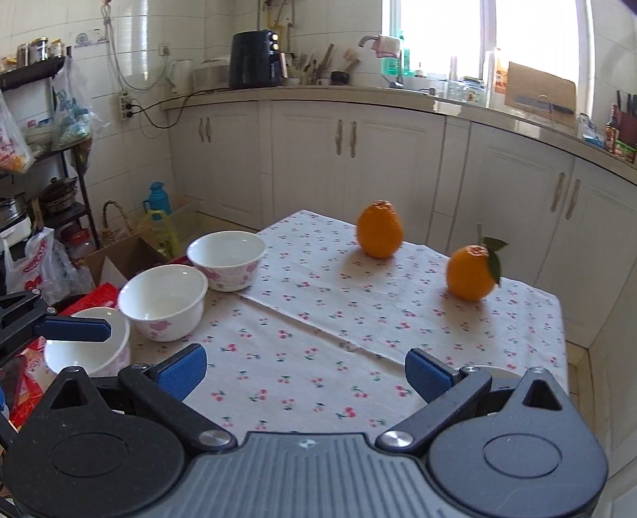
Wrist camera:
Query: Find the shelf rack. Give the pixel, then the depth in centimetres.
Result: (67, 215), 106.7 cm
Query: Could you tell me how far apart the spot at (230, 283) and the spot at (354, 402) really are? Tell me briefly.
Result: About 21.6 cm, straight-line.
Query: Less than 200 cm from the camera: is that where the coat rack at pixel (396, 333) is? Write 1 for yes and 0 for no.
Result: I'd need a view that shows the coat rack, and this one doesn't.
